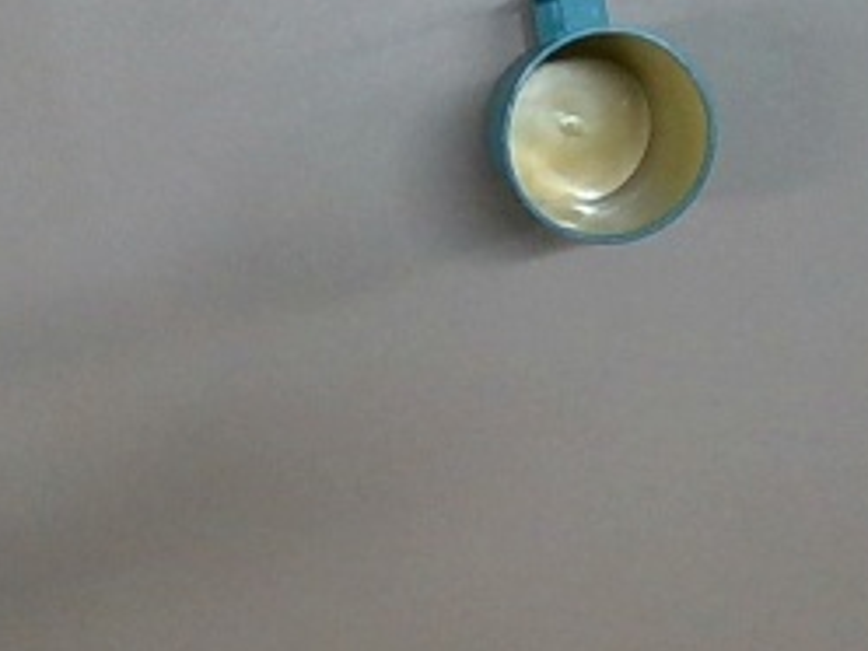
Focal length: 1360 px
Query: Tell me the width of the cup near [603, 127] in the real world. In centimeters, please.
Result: 9.4
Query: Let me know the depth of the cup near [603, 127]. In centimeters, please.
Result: 60.6
